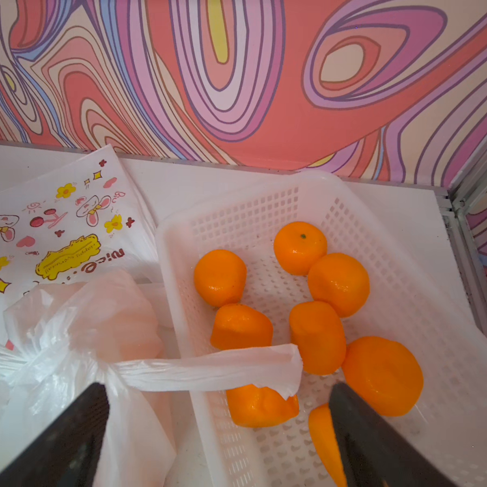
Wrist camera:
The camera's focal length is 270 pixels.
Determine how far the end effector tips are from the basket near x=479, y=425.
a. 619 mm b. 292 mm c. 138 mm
b
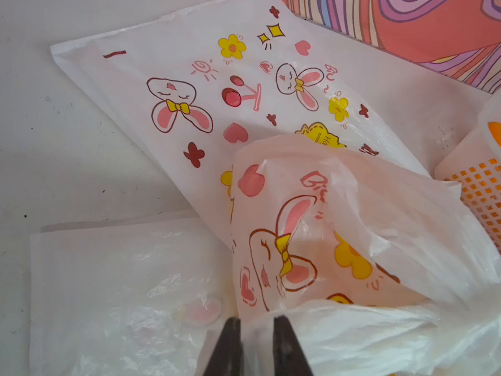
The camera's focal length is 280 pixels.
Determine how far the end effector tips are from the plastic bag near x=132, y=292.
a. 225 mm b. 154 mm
b
